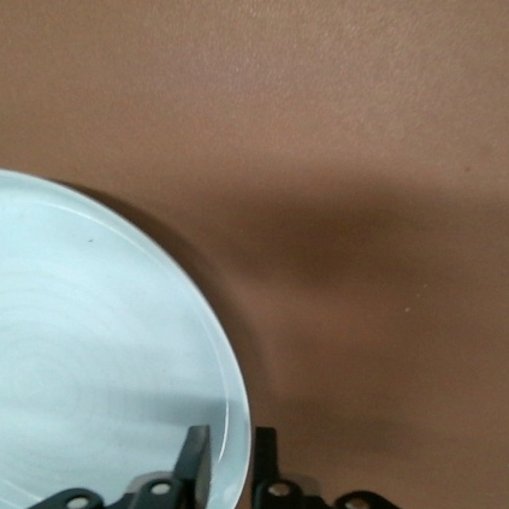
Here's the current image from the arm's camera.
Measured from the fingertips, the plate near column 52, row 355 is 88mm away.
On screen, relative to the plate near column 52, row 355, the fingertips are lower.
